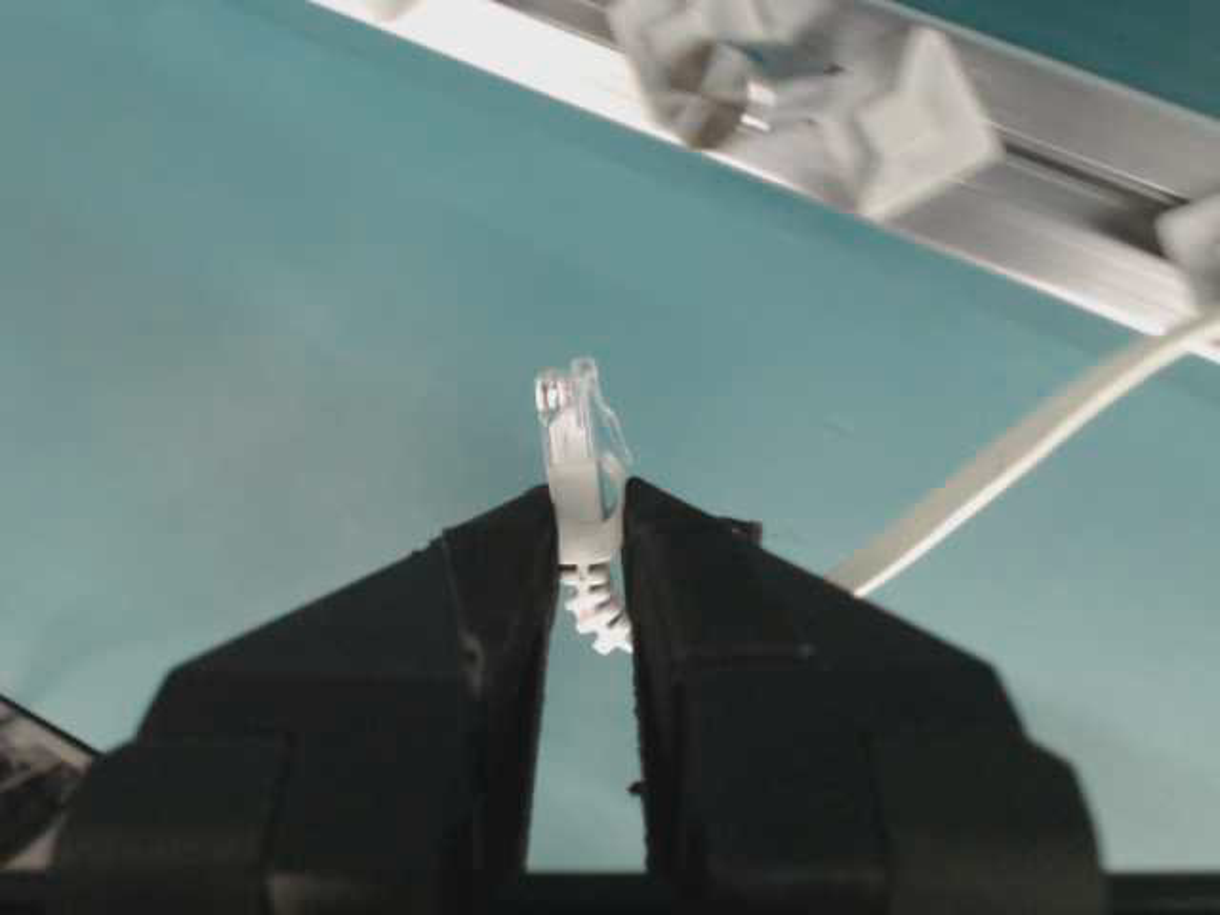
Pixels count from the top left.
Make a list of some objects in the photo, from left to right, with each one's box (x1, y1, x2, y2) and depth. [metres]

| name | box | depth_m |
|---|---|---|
| metal aluminum rail | [315, 0, 1220, 334] | 0.175 |
| white plastic bracket | [822, 27, 1003, 219] | 0.172 |

